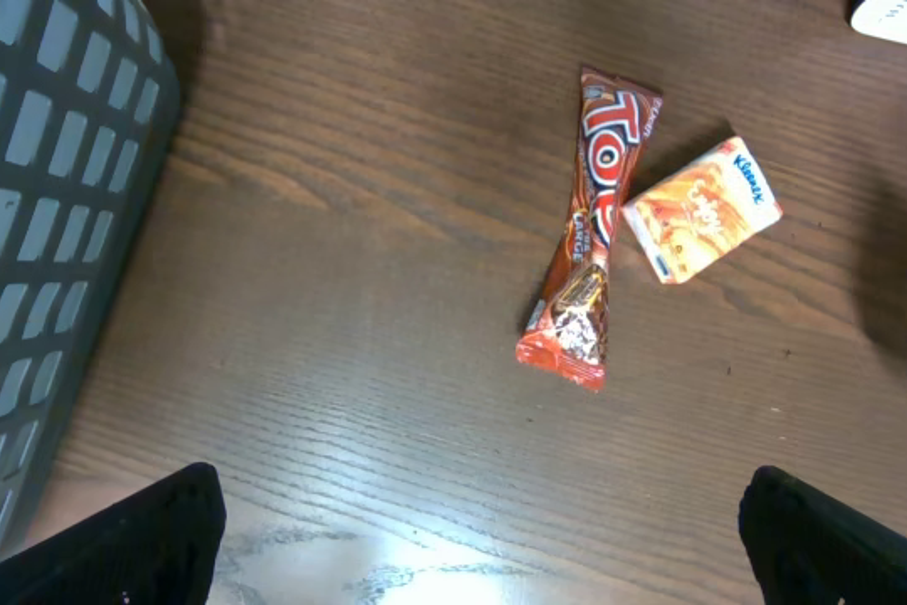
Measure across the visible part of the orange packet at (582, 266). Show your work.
Real size ≈ 16.8 cm
Endpoints: (558, 371), (627, 82)
Size in pixels = √((627 - 558)² + (371 - 82)²) = 297 px
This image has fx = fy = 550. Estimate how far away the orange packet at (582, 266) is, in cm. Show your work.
Depth = focal length · real size / size in pixels = 550 · 16.8 / 297 = 31.1 cm
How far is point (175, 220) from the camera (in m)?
0.32
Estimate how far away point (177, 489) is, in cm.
8.8
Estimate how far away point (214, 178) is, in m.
0.32
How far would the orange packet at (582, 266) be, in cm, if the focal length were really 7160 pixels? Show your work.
Depth = focal length · real size / size in pixels = 7160 · 16.8 / 297 = 405.0 cm
